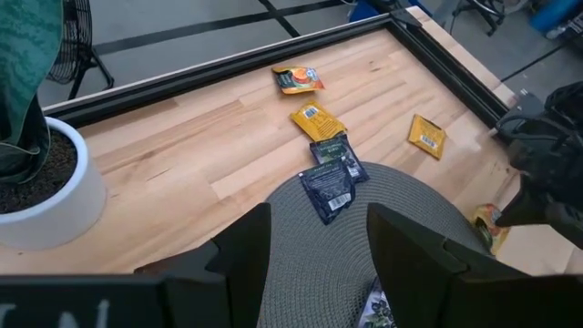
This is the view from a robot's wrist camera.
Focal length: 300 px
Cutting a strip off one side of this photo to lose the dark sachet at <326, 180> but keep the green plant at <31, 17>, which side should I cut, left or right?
right
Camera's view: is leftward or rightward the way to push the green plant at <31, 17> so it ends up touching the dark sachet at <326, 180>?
rightward
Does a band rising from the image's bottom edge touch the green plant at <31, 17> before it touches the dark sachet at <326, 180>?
no
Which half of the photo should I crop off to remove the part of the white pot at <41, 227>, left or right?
left
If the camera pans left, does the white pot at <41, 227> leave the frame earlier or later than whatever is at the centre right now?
later
